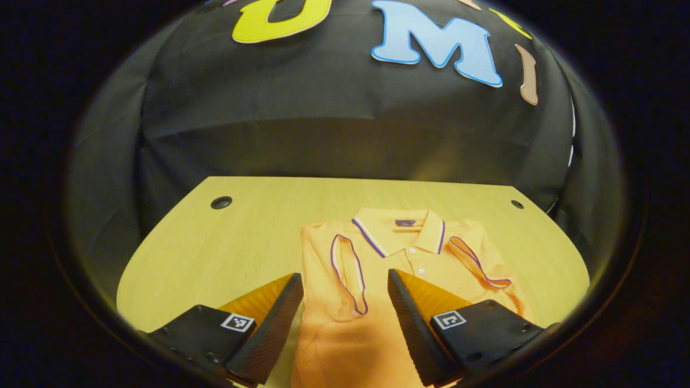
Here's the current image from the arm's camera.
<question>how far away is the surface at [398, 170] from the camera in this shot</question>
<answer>50.0 centimeters</answer>
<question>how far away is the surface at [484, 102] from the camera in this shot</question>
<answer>36.9 centimeters</answer>
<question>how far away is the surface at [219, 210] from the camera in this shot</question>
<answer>35.1 centimeters</answer>
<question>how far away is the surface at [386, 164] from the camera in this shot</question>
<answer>48.8 centimeters</answer>
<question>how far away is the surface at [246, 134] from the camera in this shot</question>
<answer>43.9 centimeters</answer>
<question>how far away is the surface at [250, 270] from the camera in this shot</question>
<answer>23.2 centimeters</answer>
